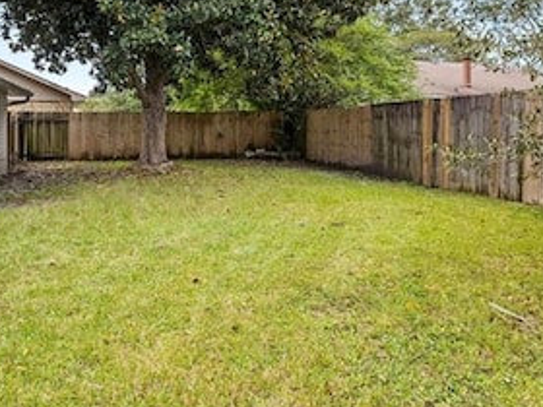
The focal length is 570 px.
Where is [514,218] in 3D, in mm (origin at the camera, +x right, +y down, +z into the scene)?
(2824, 123, 7332)

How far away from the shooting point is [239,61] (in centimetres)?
1126

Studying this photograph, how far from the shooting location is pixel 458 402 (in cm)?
279

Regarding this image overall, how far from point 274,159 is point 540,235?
36.1 feet

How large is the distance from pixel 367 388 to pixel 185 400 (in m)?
0.85

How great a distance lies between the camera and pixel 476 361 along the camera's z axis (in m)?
3.22

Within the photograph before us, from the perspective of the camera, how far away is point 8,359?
9.60 ft

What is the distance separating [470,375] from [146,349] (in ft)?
5.37

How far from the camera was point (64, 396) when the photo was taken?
2599 millimetres

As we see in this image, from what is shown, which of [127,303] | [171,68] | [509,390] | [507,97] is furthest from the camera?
[171,68]

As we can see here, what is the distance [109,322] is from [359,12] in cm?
1005

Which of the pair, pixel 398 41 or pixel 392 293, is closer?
pixel 392 293

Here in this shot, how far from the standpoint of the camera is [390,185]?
10.6 meters

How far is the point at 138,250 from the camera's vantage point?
5358 mm

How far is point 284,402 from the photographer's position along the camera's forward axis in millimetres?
2678

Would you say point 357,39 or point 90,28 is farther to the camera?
point 357,39

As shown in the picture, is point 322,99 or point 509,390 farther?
point 322,99

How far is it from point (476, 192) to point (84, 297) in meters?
7.21

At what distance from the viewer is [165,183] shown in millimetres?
10621

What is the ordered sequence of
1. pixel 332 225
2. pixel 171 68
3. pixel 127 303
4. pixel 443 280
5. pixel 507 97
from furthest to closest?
1. pixel 171 68
2. pixel 507 97
3. pixel 332 225
4. pixel 443 280
5. pixel 127 303

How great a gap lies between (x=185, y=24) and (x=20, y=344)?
757 cm

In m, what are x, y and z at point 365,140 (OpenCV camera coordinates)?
(2.01, -1.46, 13.04)

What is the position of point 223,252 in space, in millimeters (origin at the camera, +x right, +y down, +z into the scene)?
(-471, 441, 5364)
